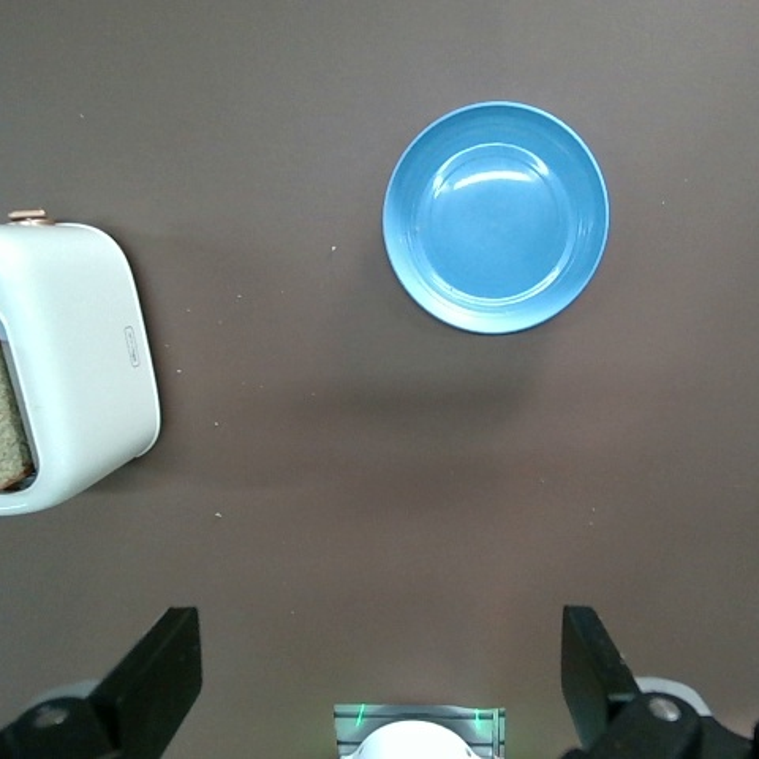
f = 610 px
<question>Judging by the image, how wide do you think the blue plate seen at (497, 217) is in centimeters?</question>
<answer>19.7 centimetres.</answer>
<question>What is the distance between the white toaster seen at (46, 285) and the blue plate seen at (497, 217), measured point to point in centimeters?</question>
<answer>37.4 centimetres.</answer>
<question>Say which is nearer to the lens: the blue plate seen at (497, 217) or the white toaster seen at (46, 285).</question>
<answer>The white toaster.</answer>
